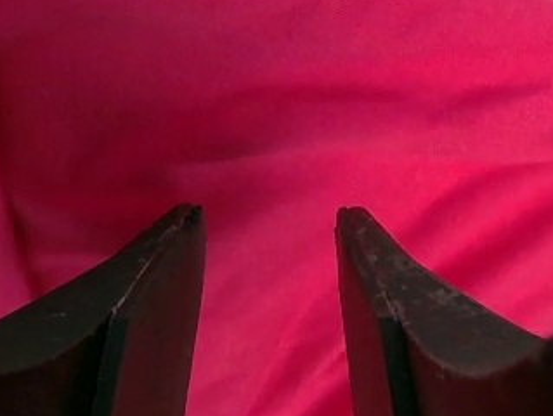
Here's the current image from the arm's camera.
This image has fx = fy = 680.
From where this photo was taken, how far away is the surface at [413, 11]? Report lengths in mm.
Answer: ~164 mm
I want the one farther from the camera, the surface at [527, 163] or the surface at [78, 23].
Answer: the surface at [527, 163]
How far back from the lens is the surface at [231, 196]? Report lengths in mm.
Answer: ~174 mm
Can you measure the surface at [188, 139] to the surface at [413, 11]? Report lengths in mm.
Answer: ~64 mm
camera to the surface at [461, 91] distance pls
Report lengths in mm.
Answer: ~188 mm
